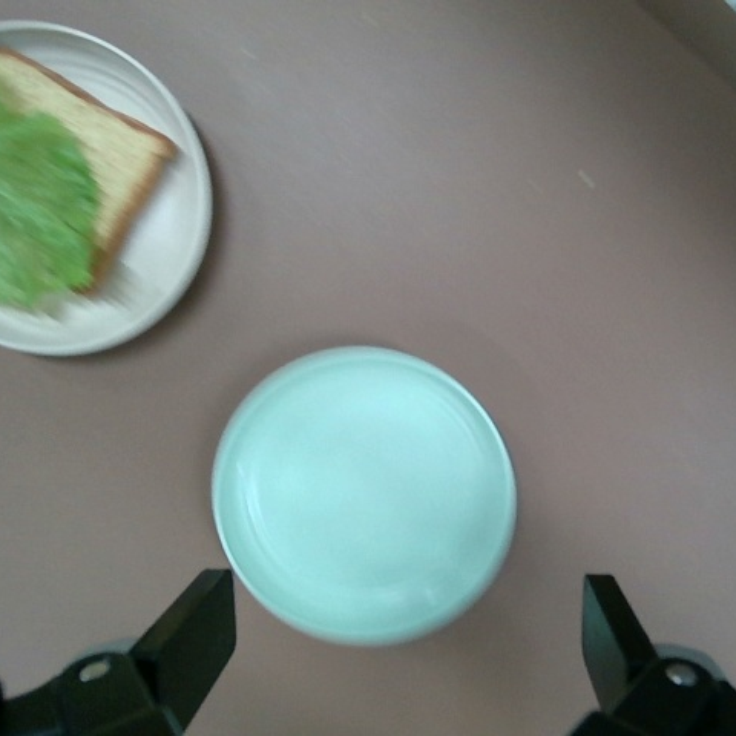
With respect to the picture, does the mint green plate at pixel column 365, row 499 head down or up to reach the lettuce?
Answer: up
Going by the photo, to move the lettuce to where the mint green plate at pixel column 365, row 499 is, would you go right or left?
Answer: right
Is the mint green plate at pixel column 365, row 499 narrow enough to fit between gripper fingers that open to 40 centimeters? Write 1 for yes and 0 for no.
Answer: 1
